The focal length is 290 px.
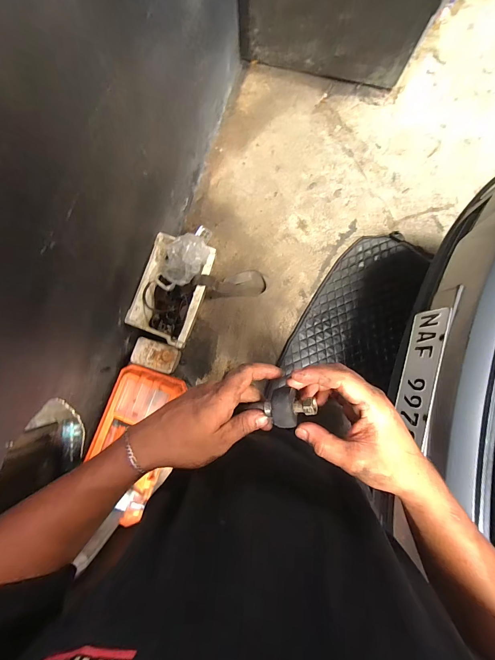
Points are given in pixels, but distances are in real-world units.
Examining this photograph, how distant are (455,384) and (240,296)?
0.969 meters

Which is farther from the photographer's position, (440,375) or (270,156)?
(270,156)

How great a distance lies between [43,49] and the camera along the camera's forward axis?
50.6cm

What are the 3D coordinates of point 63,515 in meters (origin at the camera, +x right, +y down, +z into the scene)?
(-0.173, 0.174, 0.271)

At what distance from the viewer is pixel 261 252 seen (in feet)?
4.834

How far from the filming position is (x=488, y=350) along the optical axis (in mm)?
635

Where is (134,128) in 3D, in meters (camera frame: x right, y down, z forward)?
(-0.333, -0.593, 0.851)

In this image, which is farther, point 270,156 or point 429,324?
point 270,156

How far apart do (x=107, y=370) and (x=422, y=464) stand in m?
1.124

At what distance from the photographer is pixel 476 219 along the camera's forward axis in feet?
2.924

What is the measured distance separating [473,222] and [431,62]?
57.68 inches

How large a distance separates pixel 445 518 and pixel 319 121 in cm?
189.9

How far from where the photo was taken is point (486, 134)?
4.951 feet

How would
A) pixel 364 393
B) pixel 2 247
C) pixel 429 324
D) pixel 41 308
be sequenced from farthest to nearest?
pixel 429 324, pixel 41 308, pixel 2 247, pixel 364 393

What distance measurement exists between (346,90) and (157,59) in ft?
4.188

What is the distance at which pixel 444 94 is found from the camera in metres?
1.609

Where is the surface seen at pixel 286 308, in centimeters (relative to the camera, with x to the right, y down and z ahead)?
(19.4, -10.4, 142.8)

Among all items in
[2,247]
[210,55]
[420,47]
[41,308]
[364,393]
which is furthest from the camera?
[420,47]

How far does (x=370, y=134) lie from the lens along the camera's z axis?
1.569 metres

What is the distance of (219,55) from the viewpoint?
132.3cm

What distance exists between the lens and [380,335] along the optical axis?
140.8 centimetres

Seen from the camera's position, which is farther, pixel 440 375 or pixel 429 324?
pixel 429 324

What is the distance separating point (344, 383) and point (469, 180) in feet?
5.861
